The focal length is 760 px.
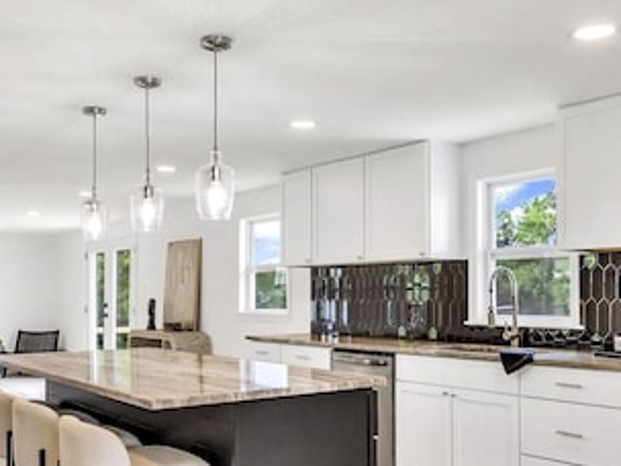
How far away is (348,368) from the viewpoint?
4893 mm

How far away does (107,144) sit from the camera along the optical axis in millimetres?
5112

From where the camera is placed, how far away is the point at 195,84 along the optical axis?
373cm

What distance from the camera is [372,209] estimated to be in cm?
532

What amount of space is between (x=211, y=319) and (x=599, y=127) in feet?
15.9

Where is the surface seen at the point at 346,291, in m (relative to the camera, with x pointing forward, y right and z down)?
(6.09, 0.28, 0.47)

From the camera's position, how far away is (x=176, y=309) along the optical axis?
836 cm

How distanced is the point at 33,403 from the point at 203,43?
1590 mm

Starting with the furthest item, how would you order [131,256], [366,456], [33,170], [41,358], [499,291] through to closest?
[131,256]
[33,170]
[499,291]
[41,358]
[366,456]

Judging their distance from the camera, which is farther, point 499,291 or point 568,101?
point 499,291

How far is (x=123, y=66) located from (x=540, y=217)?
269 cm

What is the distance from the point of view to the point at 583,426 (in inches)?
143

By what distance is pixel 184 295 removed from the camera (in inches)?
325

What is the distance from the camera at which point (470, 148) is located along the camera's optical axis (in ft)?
16.8

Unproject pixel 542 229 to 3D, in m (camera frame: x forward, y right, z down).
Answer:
(4.74, 1.42, -0.01)

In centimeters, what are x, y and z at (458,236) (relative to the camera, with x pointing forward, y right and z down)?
(512, 98, 3)

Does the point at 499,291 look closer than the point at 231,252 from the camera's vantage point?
Yes

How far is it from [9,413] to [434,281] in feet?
9.98

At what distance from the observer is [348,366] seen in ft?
16.1

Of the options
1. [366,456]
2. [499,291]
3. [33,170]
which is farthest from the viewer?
[33,170]

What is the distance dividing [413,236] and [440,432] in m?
1.31

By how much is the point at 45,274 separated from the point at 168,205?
5.09 meters

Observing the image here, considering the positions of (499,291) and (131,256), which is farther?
(131,256)
